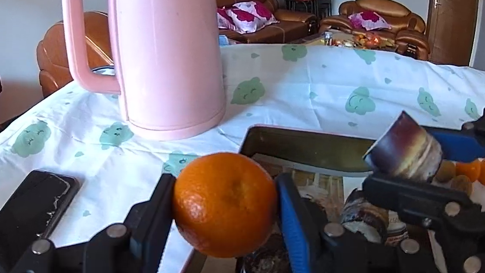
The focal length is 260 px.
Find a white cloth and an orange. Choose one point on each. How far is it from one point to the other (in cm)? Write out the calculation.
White cloth: pixel (344, 91), depth ~ 38.1 cm
Orange: pixel (224, 196), depth ~ 9.5 cm
Gap in the image plane ~ 19.6 cm
Depth gap = 38.1 - 9.5 = 28.6 cm
Distance = sqrt(gap in the image plane**2 + depth gap**2) = sqrt(19.6**2 + 28.6**2) = 34.7 cm
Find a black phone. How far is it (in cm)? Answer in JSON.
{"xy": [30, 214], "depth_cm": 18.1}
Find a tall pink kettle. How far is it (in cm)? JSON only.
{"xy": [167, 80], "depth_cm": 28.4}
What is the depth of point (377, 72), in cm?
39.4
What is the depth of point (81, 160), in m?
0.266
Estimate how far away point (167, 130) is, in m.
0.303
